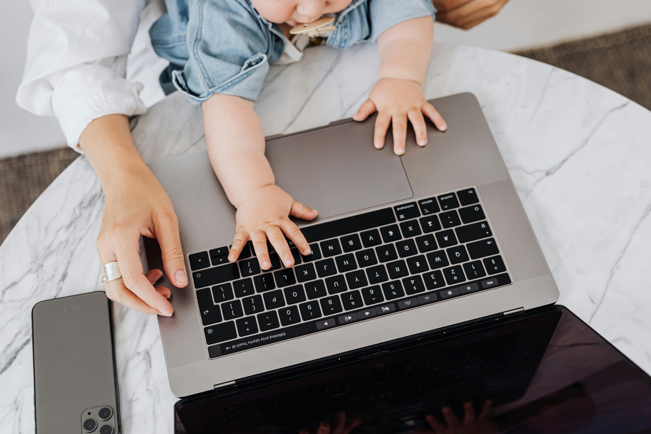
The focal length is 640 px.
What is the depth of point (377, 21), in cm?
67.8
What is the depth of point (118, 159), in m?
0.600
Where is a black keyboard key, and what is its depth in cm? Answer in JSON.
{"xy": [348, 225], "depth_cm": 58.1}
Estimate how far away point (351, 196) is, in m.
0.594
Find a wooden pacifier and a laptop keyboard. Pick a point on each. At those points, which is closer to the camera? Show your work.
Wooden pacifier: at (314, 27), depth ≈ 63.8 cm
Laptop keyboard: at (350, 273), depth ≈ 56.2 cm
Depths: 56.2 < 63.8
Answer: laptop keyboard
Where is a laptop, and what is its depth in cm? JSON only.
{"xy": [357, 259], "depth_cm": 56.8}
